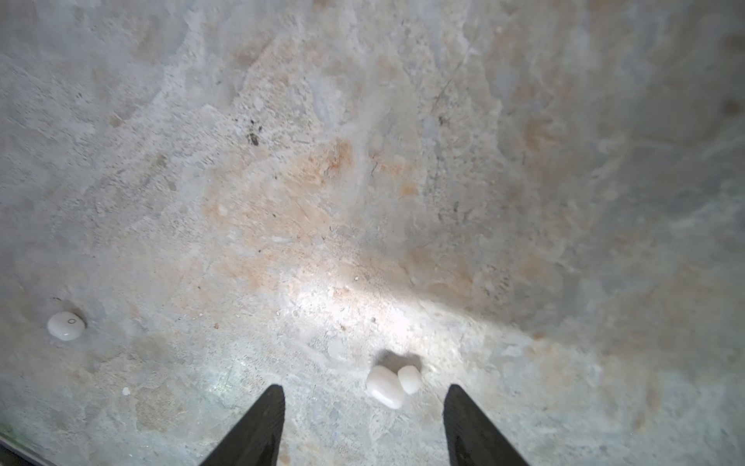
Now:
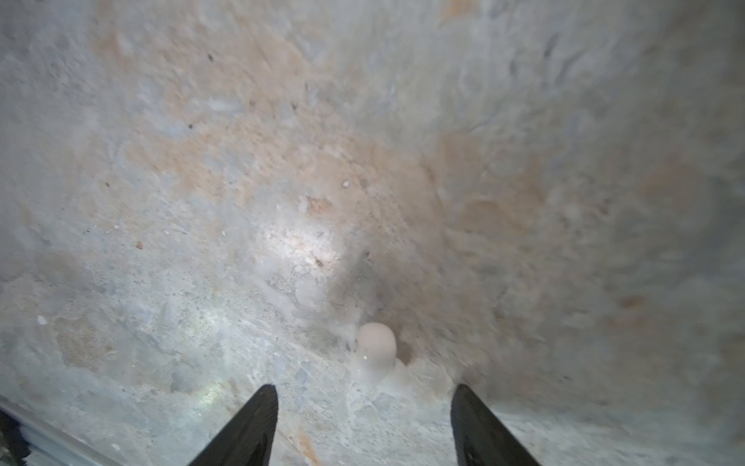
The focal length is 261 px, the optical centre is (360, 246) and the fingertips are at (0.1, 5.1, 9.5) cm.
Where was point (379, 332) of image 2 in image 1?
[387, 372]
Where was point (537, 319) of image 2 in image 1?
[487, 353]
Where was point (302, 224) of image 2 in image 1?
[330, 304]
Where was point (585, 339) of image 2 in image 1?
[520, 363]
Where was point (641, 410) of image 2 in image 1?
[570, 410]
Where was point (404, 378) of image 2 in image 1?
[409, 406]
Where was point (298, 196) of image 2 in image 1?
[327, 287]
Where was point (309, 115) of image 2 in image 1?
[332, 242]
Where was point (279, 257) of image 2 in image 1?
[316, 326]
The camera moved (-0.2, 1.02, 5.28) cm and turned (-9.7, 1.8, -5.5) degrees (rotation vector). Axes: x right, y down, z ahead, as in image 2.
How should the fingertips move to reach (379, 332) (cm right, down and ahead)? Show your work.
In image 1: (387, 372)
Lens distortion: small, but non-square pixels can throw off triangulation
Estimated depth ≈ 9.7 cm
Right of the camera ≈ 0.7 cm
Down from the camera ≈ 2.9 cm
Offset = (right, down, depth) − fingertips = (0.7, 2.9, 9.7) − (0.1, 5.1, 9.5) = (0.6, -2.2, 0.2) cm
Between the fingers? no
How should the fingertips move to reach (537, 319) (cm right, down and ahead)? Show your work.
In image 1: (487, 353)
Lens distortion: small
Without the rotation = (487, 353) rotated by (9.7, -1.8, 5.5) degrees = (462, 314)
Parallax in x = 462 − 537 = -75 px
Pixels from centre = 462 − 360 = 102 px
Depth = (focal length × move right − pixels from centre × move ahead) ÷ parallax = (261 × (-0.2) − 102 × 5.28) ÷ (-75) = (-52.2 − 538.56) ÷ (-75) = -590.76 ÷ (-75) = 7.9 cm
Right of the camera ≈ 5.3 cm
Down from the camera ≈ 2.0 cm
Offset = (right, down, depth) − fingertips = (5.3, 2.0, 7.9) − (0.1, 5.1, 9.5) = (5.2, -3.1, -1.6) cm
Between the fingers? no
